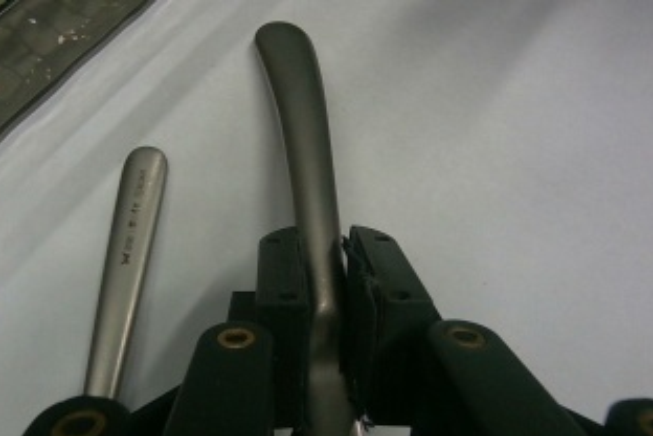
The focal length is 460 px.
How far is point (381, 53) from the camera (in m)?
0.155
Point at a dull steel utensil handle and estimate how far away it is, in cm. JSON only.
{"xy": [143, 179], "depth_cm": 13.3}
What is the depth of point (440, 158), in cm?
14.2
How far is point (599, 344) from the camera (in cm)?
12.5
